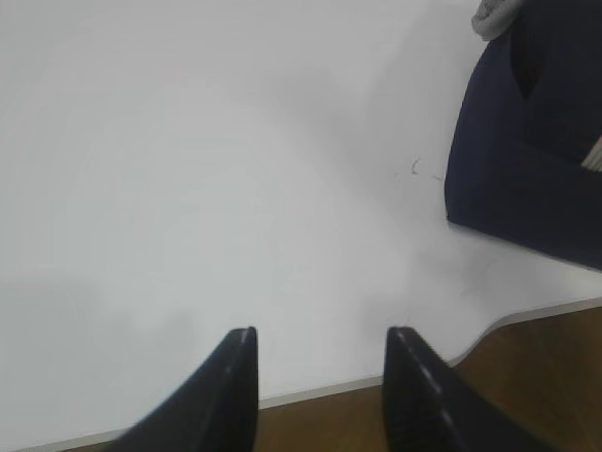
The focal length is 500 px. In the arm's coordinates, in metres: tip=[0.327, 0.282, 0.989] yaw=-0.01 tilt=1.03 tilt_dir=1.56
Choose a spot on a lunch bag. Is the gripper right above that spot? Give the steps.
Lunch bag: at (549, 144)
Going straight down, the gripper lands: below the picture
Offset right in the picture ≈ 0.142 m
Offset up in the picture ≈ 0.186 m
Picture right, in the arm's axes = (cos(yaw), sin(yaw)) = (cos(-0.01), sin(-0.01)) = (1.000, -0.010)
Picture up, in the arm's axes = (-sin(yaw), cos(yaw)) = (0.010, 1.000)
Move = offset right × picture right + offset up × picture up = 0.142 × (1.000, -0.010) + 0.186 × (0.010, 1.000) = (0.144, 0.185) m
Target = tip + move = (0.327, 0.282) + (0.144, 0.185) = (0.471, 0.467) m
Distance to move = √(0.144² + 0.185²) = 0.234 m
Lined up (within 0.02 m)? 0.234 ≥ 0.02, so no
